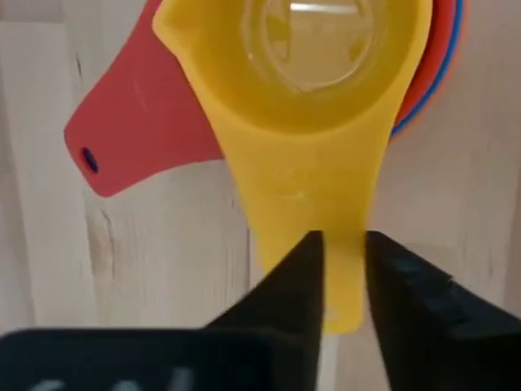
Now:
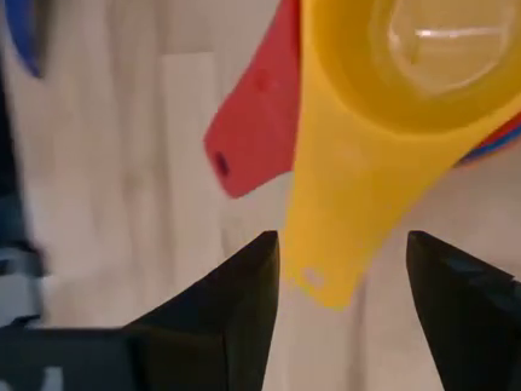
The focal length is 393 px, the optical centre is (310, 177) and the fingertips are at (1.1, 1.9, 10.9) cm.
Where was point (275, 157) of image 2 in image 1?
[156, 155]
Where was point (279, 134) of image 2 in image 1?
[159, 129]
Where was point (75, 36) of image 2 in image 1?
out of view
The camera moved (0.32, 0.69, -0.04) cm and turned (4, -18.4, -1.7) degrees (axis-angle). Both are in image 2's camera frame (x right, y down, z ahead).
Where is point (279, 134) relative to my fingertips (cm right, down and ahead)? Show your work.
In image 1: (159, 129)
Lens distortion: small
Corrected for the turn = (159, 129) rotated by (-4, 18.4, 1.7) degrees = (293, 157)
Disparity in y = 157 - 134 = 23 px
Pixels from centre = 157 - 177 = -20 px
Depth = (focal length · move down - pixels from centre · move ahead) / disparity = (393 · 0.69 - (-20) · (-0.04)) / 23 = (271.17 - 0.8) / 23 = 270.37 / 23 = 11.8 cm
Right of the camera = (x - centre x) · depth / focal length = (279 - 310) · 11.8 / 393 = -0.9 cm
Down from the camera = (y - centre y) · depth / focal length = (134 - 177) · 11.8 / 393 = -1.3 cm
From the fingertips = (right, down, depth) - fingertips = (-0.9, -1.3, 11.8) - (1.1, 1.9, 10.9) = (-2.0, -3.2, 0.9) cm
Between the fingers? no
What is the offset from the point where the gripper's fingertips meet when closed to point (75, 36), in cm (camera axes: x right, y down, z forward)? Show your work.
In image 1: out of view, so can't triangulate
Depth ≈ 27.0 cm
Right of the camera ≈ -16.3 cm
Down from the camera ≈ -9.8 cm
From the fingertips = (right, down, depth) - fingertips = (-16.3, -9.8, 27.0) - (1.1, 1.9, 10.9) = (-17.4, -11.7, 16.1) cm
Between the fingers? no
